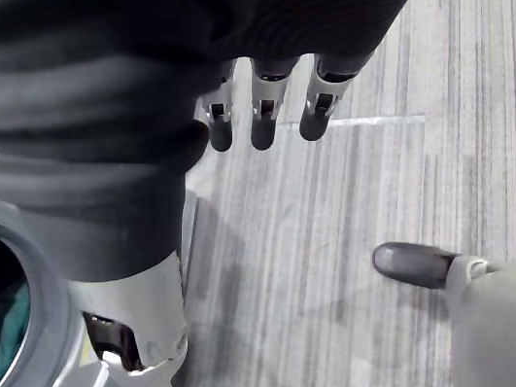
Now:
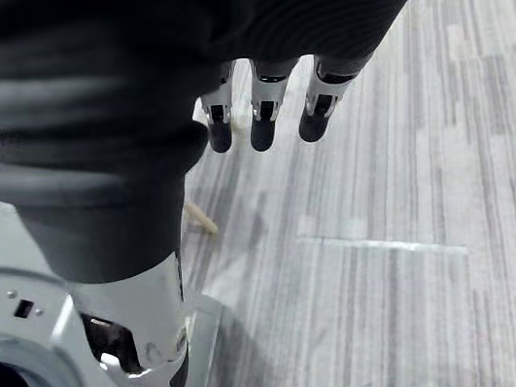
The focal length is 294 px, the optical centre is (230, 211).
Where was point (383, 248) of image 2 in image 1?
[347, 126]
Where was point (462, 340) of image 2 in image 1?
[410, 199]
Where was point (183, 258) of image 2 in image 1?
hidden
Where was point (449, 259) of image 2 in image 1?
[407, 128]
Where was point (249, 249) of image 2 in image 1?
hidden
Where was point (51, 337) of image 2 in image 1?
hidden
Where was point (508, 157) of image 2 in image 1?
[477, 19]
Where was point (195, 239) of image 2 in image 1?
hidden
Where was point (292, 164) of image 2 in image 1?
hidden
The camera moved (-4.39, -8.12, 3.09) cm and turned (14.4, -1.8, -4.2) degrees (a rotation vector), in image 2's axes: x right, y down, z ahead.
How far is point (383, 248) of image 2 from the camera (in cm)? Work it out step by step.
Match in image 1: (347, 126)
Lens distortion: small
Without the rotation = (347, 126) rotated by (-14.4, 1.8, 4.2) degrees = (357, 210)
Shift in y = 210 - 248 = -38 px
Pixels from centre = 210 - 211 = -1 px
Depth = (focal length · move down - pixels from centre · move ahead) / shift = (294 · (-8.12) - (-1) · 3.09) / (-38) = (-2387.28 - (-3.09)) / (-38) = -2384.19 / (-38) = 62.7 cm
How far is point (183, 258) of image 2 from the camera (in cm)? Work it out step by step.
Match in image 1: hidden, so can't triangulate
Estimated depth ≈ 82.8 cm
